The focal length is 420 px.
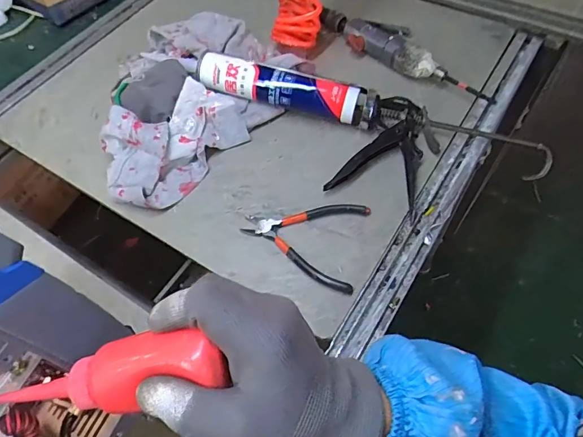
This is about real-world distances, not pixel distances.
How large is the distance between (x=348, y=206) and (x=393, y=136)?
0.12m

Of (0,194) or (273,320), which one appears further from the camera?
(0,194)

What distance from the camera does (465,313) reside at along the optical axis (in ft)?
4.25

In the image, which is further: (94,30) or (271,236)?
(94,30)

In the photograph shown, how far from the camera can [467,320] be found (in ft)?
4.23

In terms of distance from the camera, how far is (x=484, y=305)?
50.79 inches

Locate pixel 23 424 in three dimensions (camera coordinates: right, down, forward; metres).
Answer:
(-0.176, 0.136, 0.276)

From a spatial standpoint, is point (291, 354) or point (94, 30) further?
point (94, 30)

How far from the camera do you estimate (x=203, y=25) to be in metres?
0.68

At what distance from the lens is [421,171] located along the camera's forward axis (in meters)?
0.56

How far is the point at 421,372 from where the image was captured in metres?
0.27

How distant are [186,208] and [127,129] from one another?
0.12 m

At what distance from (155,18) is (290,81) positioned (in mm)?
378

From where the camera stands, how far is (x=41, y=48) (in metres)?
0.75

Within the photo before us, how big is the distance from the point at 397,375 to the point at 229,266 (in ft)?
0.85

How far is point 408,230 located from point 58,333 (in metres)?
0.38

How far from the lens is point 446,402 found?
0.829 feet

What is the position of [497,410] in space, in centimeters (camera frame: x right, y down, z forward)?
(14.4, 13.5, 29.4)

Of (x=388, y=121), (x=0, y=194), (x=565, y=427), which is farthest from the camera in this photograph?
(x=0, y=194)

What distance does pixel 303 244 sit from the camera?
0.50 m

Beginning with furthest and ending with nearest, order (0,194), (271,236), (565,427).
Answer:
(0,194) > (271,236) > (565,427)

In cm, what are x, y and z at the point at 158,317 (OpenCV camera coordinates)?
(-7.3, 5.5, 23.2)

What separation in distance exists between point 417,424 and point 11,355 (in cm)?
25.6
